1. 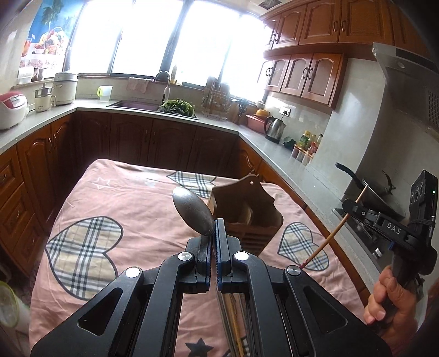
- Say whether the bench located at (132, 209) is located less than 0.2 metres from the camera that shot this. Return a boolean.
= False
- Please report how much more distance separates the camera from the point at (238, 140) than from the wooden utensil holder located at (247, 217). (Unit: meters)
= 1.068
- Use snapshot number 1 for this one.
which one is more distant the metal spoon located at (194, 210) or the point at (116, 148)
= point at (116, 148)
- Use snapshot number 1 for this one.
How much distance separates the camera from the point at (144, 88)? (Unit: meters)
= 1.466
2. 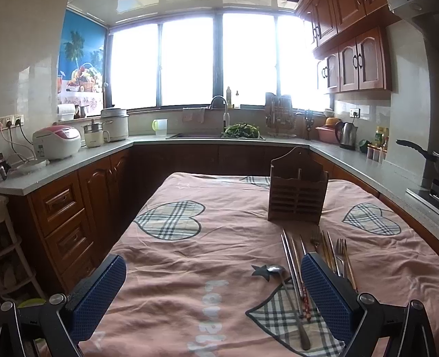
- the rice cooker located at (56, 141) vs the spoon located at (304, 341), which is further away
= rice cooker
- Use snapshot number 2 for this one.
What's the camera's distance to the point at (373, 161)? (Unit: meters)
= 1.098
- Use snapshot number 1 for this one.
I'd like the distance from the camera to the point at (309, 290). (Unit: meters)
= 0.050
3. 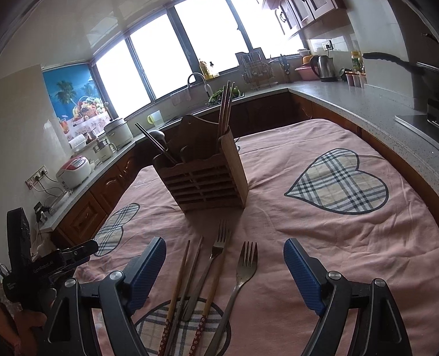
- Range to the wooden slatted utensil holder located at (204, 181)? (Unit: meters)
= 0.314
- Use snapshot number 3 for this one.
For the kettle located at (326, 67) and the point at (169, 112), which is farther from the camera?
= point at (169, 112)
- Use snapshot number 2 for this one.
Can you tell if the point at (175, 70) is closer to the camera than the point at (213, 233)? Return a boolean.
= False
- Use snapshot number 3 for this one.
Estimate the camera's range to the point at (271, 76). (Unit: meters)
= 1.424
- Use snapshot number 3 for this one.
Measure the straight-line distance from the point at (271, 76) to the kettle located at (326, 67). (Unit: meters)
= 0.555
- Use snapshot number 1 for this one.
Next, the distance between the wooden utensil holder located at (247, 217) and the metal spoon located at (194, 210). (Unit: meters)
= 0.228
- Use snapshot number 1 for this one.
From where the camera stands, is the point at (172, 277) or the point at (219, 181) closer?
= point at (172, 277)
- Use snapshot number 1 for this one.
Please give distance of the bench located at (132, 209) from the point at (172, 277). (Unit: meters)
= 0.381
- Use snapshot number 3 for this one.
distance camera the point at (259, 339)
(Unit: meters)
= 0.128
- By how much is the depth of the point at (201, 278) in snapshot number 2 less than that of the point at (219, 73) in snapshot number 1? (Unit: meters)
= 1.409
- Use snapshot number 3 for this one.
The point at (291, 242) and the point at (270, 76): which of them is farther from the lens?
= point at (270, 76)
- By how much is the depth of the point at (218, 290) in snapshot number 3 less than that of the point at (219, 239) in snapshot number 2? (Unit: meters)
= 0.232
